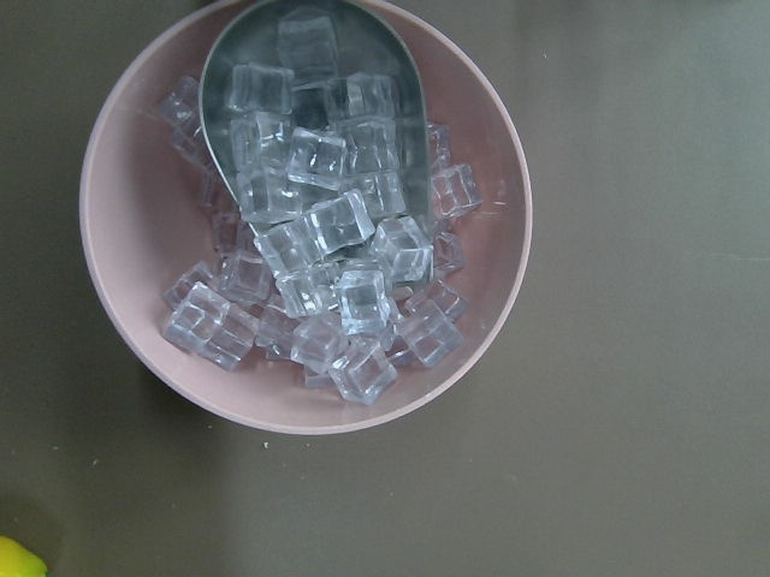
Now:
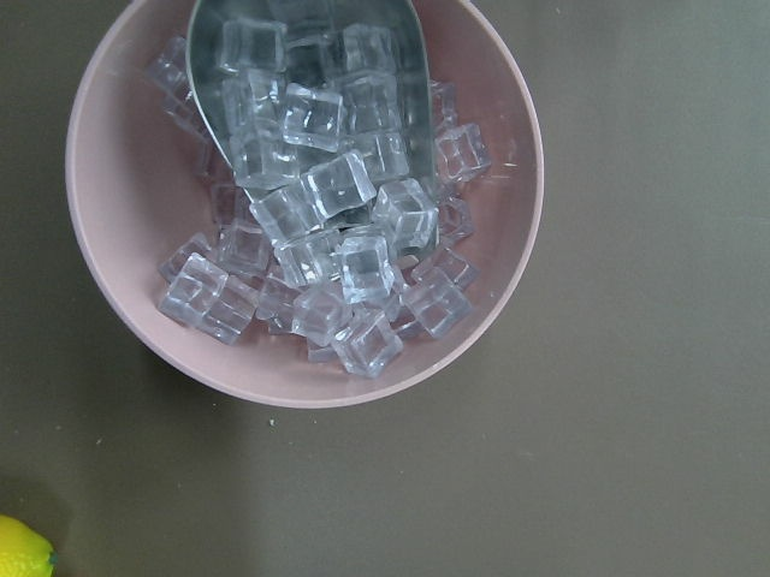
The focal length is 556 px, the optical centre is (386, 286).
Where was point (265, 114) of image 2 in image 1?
[271, 154]
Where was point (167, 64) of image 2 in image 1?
[177, 102]
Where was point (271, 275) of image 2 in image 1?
[271, 304]
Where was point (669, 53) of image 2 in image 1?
[650, 98]
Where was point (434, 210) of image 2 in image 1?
[430, 248]
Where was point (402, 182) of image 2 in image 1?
[399, 219]
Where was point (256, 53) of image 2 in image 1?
[264, 96]
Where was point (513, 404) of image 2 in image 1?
[499, 429]
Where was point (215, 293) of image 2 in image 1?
[218, 322]
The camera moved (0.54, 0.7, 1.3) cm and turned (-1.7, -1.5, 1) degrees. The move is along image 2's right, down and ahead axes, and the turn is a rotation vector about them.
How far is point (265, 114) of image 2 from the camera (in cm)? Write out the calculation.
Match in image 1: (271, 154)
Lens distortion: small
Corrected for the turn = (271, 154) rotated by (1.7, 1.5, -1) degrees = (283, 139)
Shift in y = 139 - 114 = 25 px
Pixels from centre = 139 - 286 = -147 px
Depth = (focal length * move down - pixels from centre * move ahead) / shift = (556 * 0.7 - (-147) * 1.3) / 25 = (389.2 - (-191.1)) / 25 = 580.3 / 25 = 23.2 cm
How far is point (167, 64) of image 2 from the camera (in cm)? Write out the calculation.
Match in image 1: (177, 102)
Lens distortion: small
Corrected for the turn = (177, 102) rotated by (1.7, 1.5, -1) degrees = (188, 89)
Shift in y = 89 - 64 = 25 px
Pixels from centre = 89 - 286 = -197 px
Depth = (focal length * move down - pixels from centre * move ahead) / shift = (556 * 0.7 - (-197) * 1.3) / 25 = (389.2 - (-256.1)) / 25 = 645.3 / 25 = 25.8 cm
